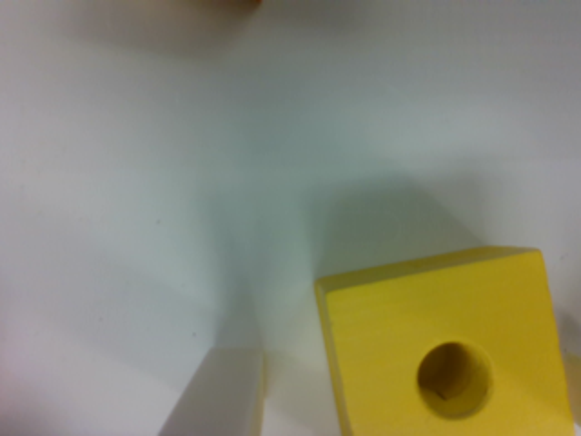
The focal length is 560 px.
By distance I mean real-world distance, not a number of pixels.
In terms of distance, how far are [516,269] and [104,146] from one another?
0.11 meters

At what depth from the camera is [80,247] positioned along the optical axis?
0.496 ft

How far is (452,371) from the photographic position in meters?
0.14

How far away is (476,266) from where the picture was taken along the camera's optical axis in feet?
0.41

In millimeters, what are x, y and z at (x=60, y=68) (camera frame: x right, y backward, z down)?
(-62, -152, -40)

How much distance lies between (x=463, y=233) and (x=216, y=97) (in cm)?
7.8

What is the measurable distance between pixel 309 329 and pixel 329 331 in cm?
2.5

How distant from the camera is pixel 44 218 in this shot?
15.1 cm

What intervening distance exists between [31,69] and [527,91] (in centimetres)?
13.6

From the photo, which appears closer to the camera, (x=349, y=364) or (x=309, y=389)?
(x=349, y=364)

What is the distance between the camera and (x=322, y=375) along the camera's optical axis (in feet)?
0.50

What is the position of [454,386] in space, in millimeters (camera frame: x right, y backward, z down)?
(41, -140, 42)

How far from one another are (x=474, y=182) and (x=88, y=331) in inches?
4.47

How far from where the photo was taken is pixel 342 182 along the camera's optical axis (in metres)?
0.15

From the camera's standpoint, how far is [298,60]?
0.506ft

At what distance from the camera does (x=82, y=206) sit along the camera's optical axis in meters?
0.15

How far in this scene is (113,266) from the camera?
0.497 feet

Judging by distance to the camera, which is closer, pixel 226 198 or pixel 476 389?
pixel 476 389

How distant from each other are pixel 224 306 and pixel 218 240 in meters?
0.02

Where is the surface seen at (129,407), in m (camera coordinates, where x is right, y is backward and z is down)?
(-0.044, -0.151, 0.052)
